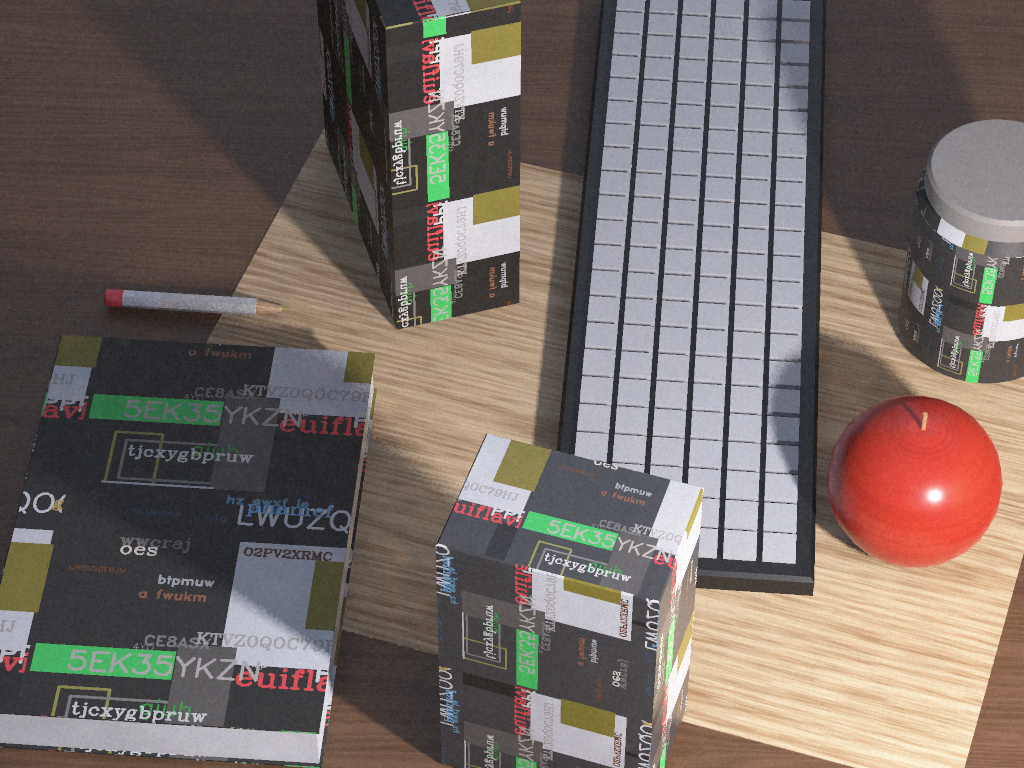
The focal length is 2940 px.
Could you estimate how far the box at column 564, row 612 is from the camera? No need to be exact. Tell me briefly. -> Roughly 1.2 m.
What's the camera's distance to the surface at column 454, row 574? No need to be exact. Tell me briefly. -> Approximately 1.3 m.
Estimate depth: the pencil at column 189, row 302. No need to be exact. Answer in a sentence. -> I'd estimate 1.5 m.
